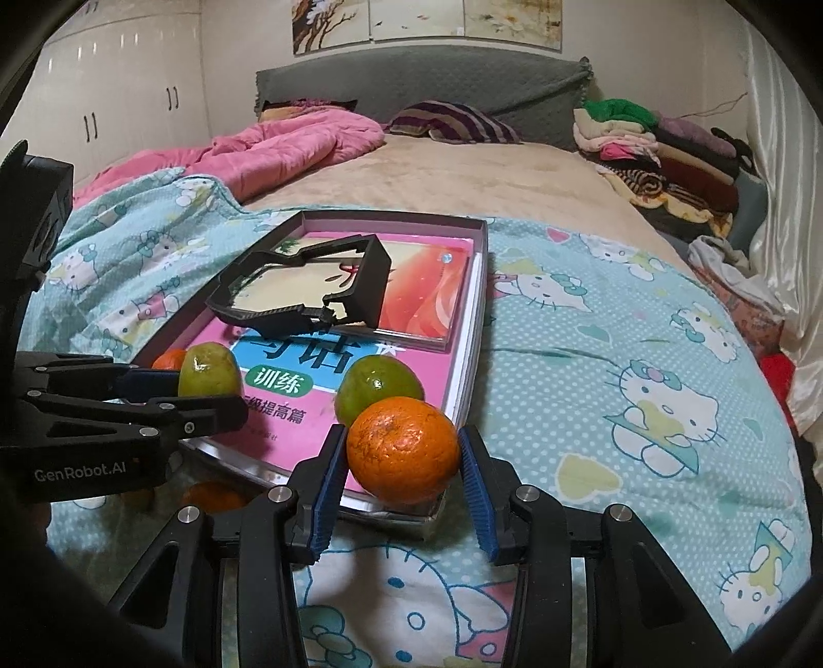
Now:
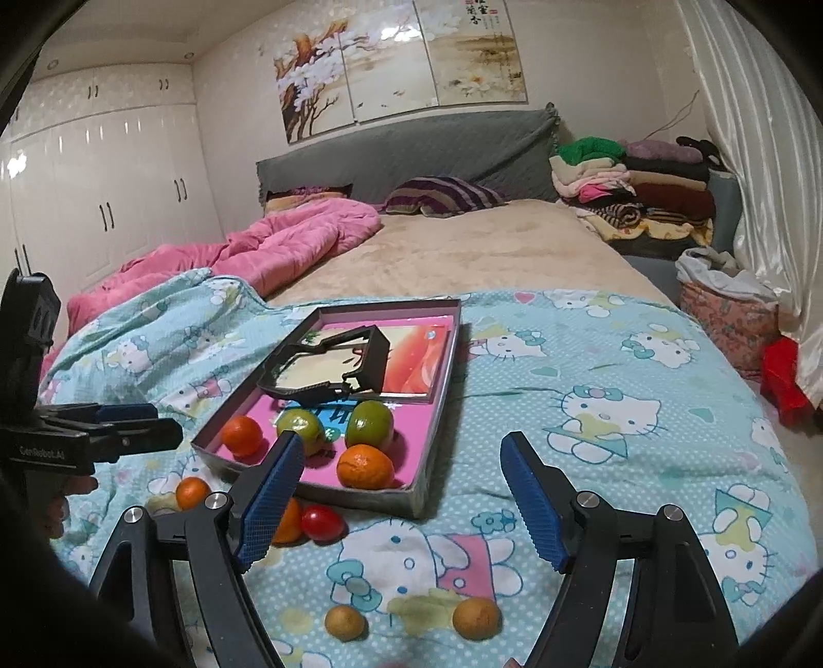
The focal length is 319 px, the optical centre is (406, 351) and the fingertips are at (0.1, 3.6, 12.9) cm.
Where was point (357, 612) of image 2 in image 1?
out of view
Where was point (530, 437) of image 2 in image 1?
[588, 428]
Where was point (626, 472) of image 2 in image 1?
[693, 492]
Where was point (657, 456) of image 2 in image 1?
[723, 476]
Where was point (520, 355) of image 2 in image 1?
[561, 304]
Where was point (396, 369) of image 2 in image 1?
[400, 296]
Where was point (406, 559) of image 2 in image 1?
[411, 614]
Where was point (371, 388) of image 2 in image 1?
[363, 320]
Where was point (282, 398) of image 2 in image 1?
[237, 324]
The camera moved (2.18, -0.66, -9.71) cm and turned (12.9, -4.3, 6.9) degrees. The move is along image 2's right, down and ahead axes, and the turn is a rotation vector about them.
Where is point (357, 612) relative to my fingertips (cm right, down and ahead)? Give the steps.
In image 1: out of view, so can't triangulate
Estimated depth ≈ 13.9 cm
Right of the camera ≈ -2.9 cm
Down from the camera ≈ 15.4 cm
From the fingertips = (right, down, depth) - fingertips = (-2.9, 15.4, 13.9) - (0.1, 3.6, 12.9) = (-3.0, 11.8, 1.0) cm
Between the fingers? no
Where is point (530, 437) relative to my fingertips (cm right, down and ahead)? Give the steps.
In image 1: (588, 428)
Lens distortion: too large to triangulate
Estimated depth ≈ 22.9 cm
Right of the camera ≈ 9.7 cm
Down from the camera ≈ 6.7 cm
From the fingertips = (right, down, depth) - fingertips = (9.7, 6.7, 22.9) - (0.1, 3.6, 12.9) = (9.6, 3.1, 10.0) cm
Between the fingers? no
